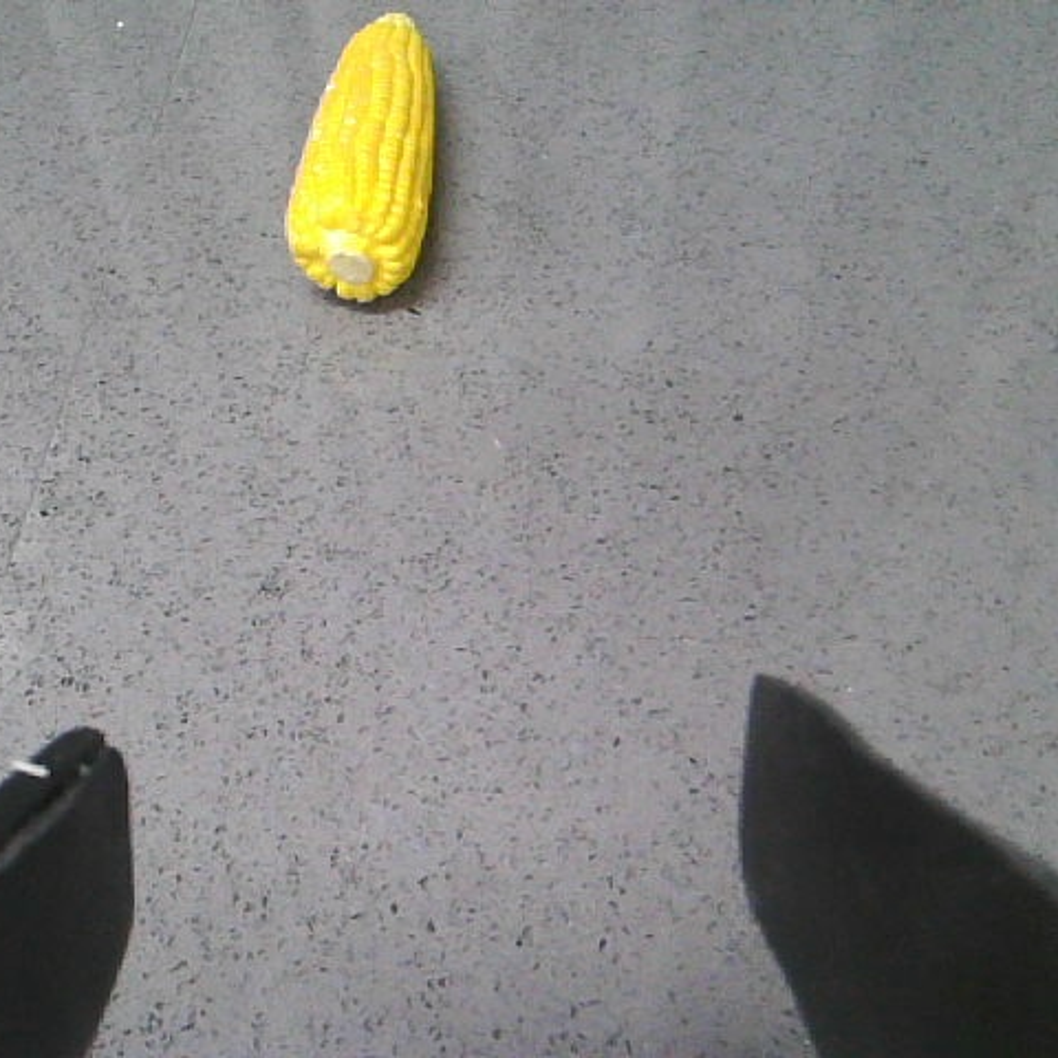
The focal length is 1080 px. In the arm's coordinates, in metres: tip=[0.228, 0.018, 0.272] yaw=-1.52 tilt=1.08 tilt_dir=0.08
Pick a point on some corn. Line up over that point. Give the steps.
Corn: pixel (355, 214)
Going straight down, the gripper lands: below the picture
Error right in the picture ≈ -0.034 m
Error up in the picture ≈ 0.281 m
Picture right, in the arm's axes = (cos(yaw), sin(yaw)) = (cos(-1.52), sin(-1.52)) = (0.051, -0.999)
Picture up, in the arm's axes = (-sin(yaw), cos(yaw)) = (0.999, 0.051)
Move = error right × picture right + error up × picture up = -0.034 × (0.051, -0.999) + 0.281 × (0.999, 0.051) = (0.279, 0.048) m
Goal = tip + move = (0.228, 0.018) + (0.279, 0.048) = (0.507, 0.066) m
Length of the move = √(0.279² + 0.048²) = 0.283 m
Lined up before moving (within 0.02 m)? 0.283 ≥ 0.02, so no
